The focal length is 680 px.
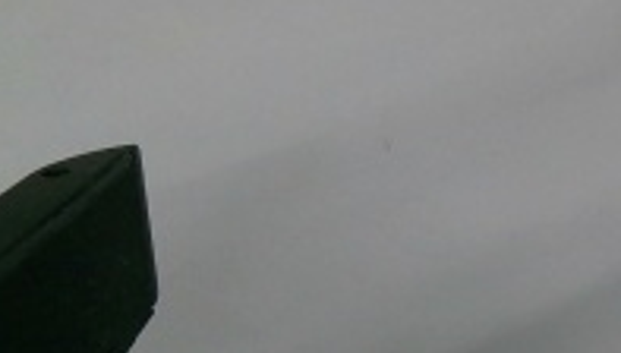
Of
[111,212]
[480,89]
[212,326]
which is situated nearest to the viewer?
[111,212]

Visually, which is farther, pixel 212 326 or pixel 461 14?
pixel 461 14

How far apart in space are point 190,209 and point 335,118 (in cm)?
3.9

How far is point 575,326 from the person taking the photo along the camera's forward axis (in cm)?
13.9

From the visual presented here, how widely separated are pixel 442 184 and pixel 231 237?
4.8cm

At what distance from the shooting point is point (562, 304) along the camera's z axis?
0.463 feet

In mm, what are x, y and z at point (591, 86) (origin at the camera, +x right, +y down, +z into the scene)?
(72, -23, 165)

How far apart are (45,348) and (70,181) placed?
0.019 meters

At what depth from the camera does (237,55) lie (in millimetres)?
173

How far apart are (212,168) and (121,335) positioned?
7.5 cm

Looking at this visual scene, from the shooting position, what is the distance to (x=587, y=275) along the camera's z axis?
143 mm

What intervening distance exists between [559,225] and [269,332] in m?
0.068

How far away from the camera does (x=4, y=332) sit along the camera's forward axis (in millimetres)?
69

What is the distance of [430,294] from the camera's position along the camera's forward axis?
0.144 m

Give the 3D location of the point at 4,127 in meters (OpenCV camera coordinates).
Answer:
(-0.067, -0.011, 0.167)

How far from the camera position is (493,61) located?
6.67 inches

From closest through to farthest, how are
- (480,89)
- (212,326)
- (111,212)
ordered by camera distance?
(111,212) → (212,326) → (480,89)

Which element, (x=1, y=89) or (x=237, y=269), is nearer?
(x=237, y=269)

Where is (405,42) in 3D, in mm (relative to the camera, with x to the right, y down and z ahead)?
(24, -34, 173)

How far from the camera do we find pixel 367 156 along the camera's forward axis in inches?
6.27

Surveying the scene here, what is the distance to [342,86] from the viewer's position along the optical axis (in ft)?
0.551

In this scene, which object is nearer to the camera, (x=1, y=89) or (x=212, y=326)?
(x=212, y=326)

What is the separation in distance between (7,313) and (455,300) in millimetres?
95
